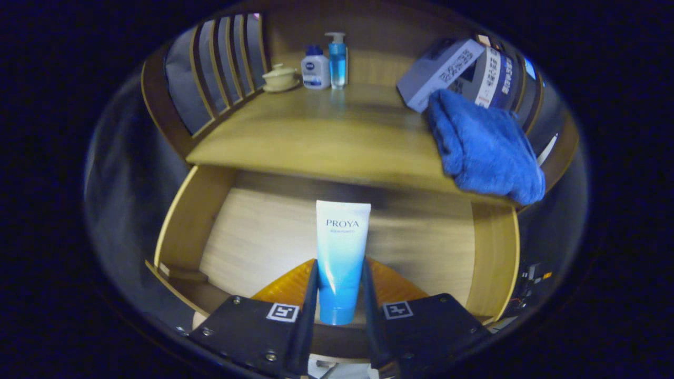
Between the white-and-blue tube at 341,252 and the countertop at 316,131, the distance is 173 mm.
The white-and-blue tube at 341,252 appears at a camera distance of 122 mm.
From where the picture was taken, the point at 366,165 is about 177 mm away.
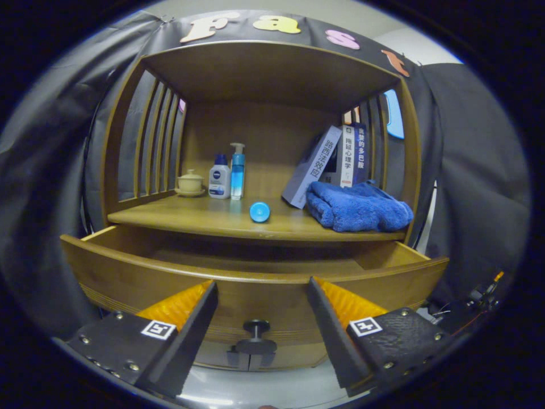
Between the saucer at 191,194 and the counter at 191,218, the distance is 231 mm.
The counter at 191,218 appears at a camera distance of 279 mm.
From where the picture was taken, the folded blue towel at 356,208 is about 263 mm away.
